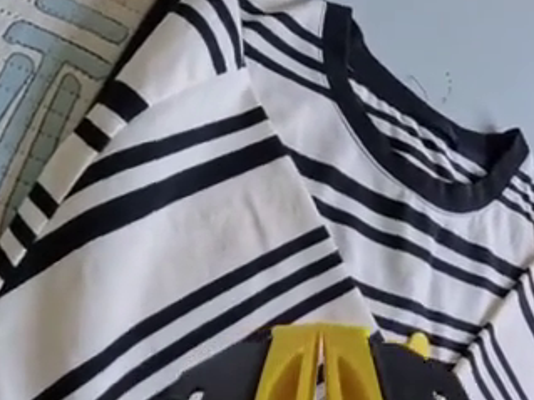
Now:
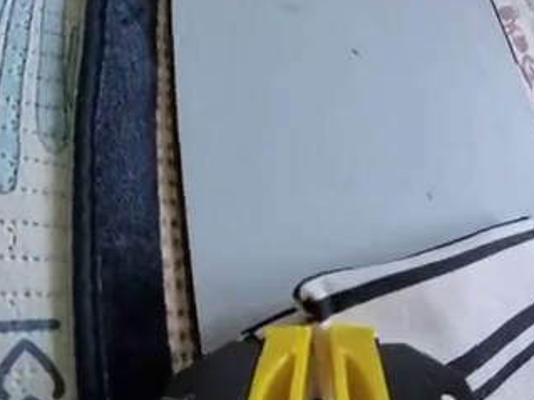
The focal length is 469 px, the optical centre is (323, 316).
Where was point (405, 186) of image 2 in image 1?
hidden
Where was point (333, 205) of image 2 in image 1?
hidden
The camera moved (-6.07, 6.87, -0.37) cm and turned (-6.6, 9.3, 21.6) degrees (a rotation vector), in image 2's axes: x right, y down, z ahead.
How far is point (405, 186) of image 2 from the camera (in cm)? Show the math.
In image 1: hidden, so can't triangulate
Depth ≈ 24.4 cm
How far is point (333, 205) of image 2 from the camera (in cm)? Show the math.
In image 1: hidden, so can't triangulate
Depth ≈ 20.7 cm
